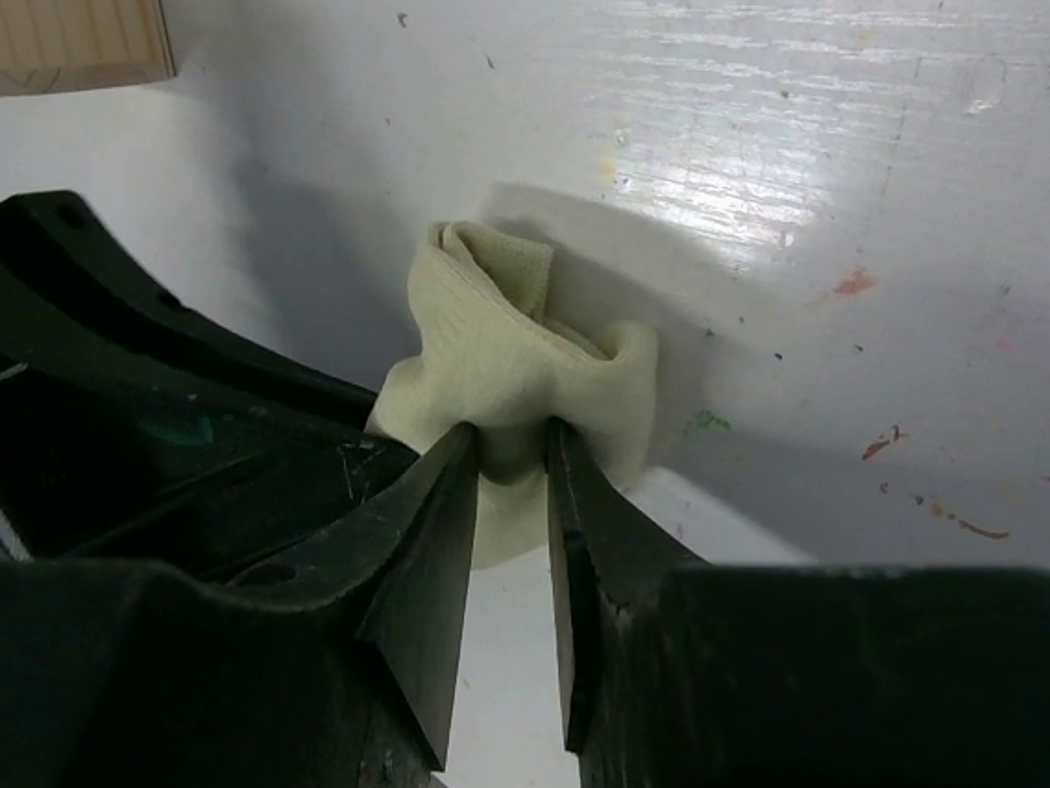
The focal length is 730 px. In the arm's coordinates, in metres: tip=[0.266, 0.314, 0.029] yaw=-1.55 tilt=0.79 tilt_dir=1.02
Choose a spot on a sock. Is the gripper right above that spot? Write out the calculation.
Sock: at (514, 374)
Going straight down, the gripper lands at: (511, 441)
Error right in the picture ≈ 0.005 m
Error up in the picture ≈ 0.020 m
Picture right, in the arm's axes = (cos(yaw), sin(yaw)) = (cos(-1.55), sin(-1.55)) = (0.021, -1.000)
Picture up, in the arm's axes = (-sin(yaw), cos(yaw)) = (1.000, 0.021)
Move = error right × picture right + error up × picture up = 0.005 × (0.021, -1.000) + 0.020 × (1.000, 0.021) = (0.020, -0.005) m
New position = tip + move = (0.266, 0.314) + (0.020, -0.005) = (0.286, 0.309) m
Length of the move = √(0.020² + (-0.005)²) = 0.021 m
Lined up (within 0.02 m)? 0.021 ≥ 0.02, so no
